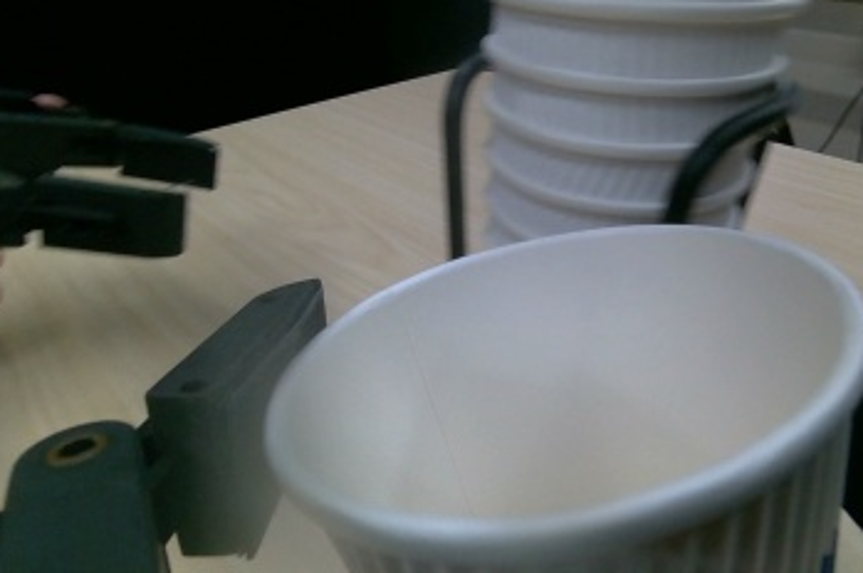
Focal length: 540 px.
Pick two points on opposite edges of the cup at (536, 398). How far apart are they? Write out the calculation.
Real span ≈ 6.7 cm
Opposite edges: (273, 398), (859, 398)
Span in pixels = 859 − 273 = 586 px
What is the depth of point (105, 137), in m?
0.228
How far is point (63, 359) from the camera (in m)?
0.237
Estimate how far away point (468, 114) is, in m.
0.520
